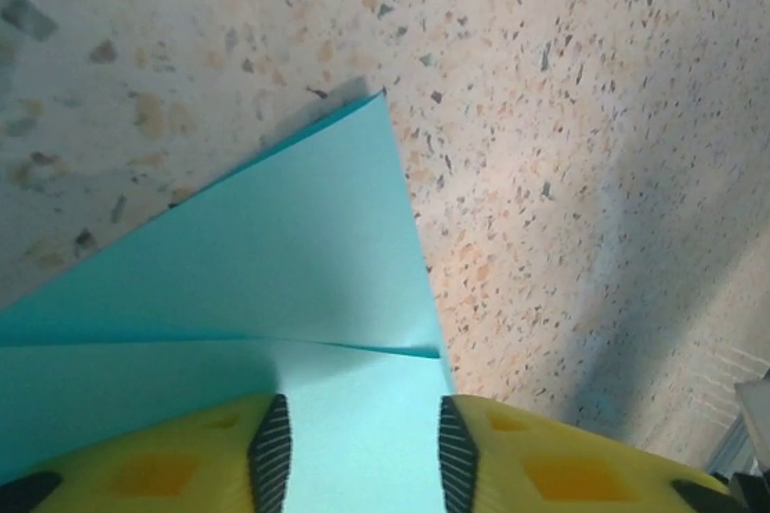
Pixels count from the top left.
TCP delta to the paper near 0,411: left: 4 cm, up: 2 cm, back: 2 cm
